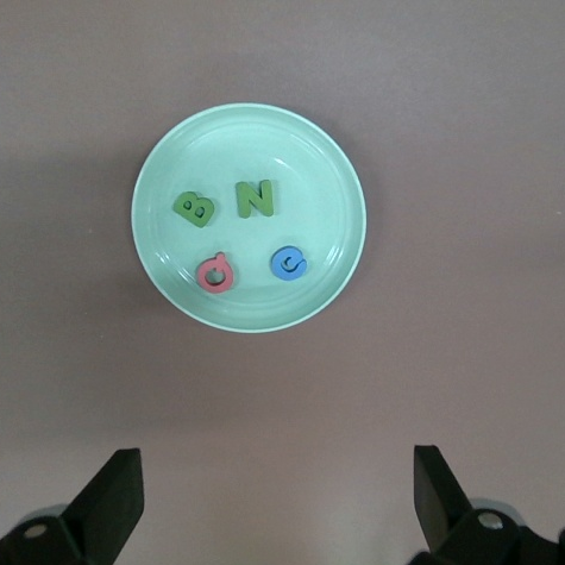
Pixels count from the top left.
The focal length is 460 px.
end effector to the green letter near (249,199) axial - 9.8 in
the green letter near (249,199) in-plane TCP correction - 1.5 in left, then 4.3 in up
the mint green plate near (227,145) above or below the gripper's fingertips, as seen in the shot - above
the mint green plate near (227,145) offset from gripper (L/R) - 2.2 in left
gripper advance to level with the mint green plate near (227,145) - 9.5 in
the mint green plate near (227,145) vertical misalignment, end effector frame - 6.0 in up
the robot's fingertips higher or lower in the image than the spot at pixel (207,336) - lower
